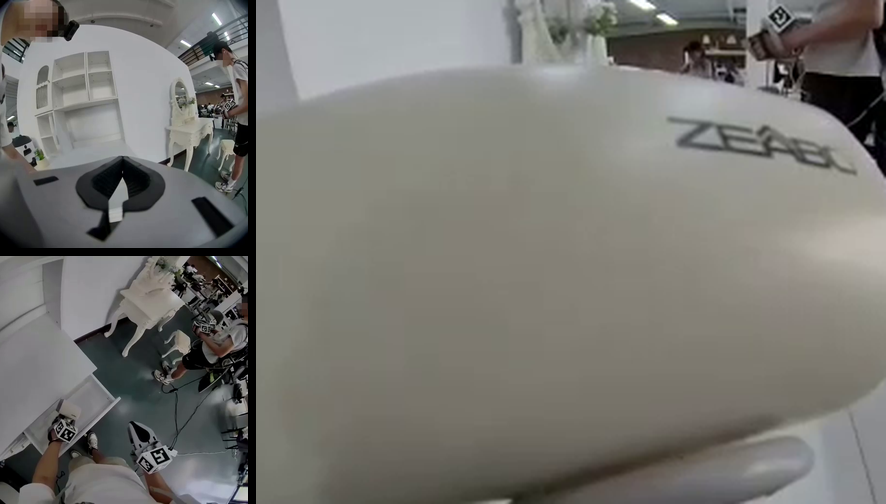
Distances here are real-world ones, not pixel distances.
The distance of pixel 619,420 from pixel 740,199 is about 4.0 cm.
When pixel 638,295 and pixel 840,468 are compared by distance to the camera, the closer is pixel 638,295.
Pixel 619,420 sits 4.5 cm from the camera.
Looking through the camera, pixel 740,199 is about 4.9 cm away.
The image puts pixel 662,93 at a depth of 5.9 cm.
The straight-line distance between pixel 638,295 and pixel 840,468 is 19.1 cm.
